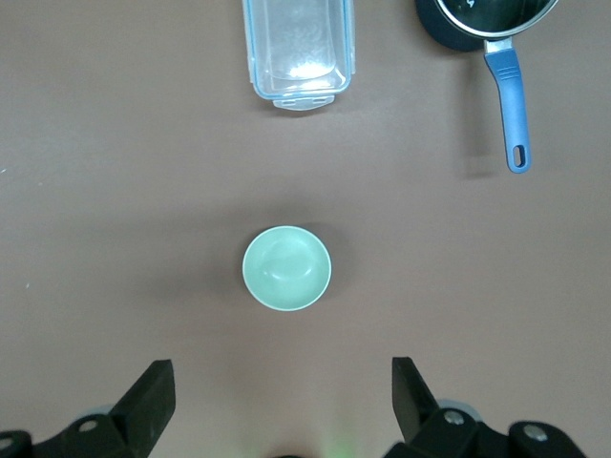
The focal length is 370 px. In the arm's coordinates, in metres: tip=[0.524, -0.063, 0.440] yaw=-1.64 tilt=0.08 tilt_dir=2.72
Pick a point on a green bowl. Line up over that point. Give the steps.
Green bowl: at (286, 268)
Spot straight below the gripper: (305, 215)
Gap right in the picture ≈ -0.031 m
Gap up in the picture ≈ -0.085 m
Picture right, in the arm's axes = (cos(yaw), sin(yaw)) = (cos(-1.64), sin(-1.64)) = (-0.069, -0.998)
Picture up, in the arm's axes = (-sin(yaw), cos(yaw)) = (0.998, -0.069)
Move = gap right × picture right + gap up × picture up = -0.031 × (-0.069, -0.998) + (-0.085) × (0.998, -0.069) = (-0.083, 0.037) m
Target = tip + move = (0.524, -0.063) + (-0.083, 0.037) = (0.441, -0.026) m
Distance to move = √((-0.083)² + 0.037²) = 0.091 m
Lined up before moving (within 0.02 m)? 0.091 ≥ 0.02, so no
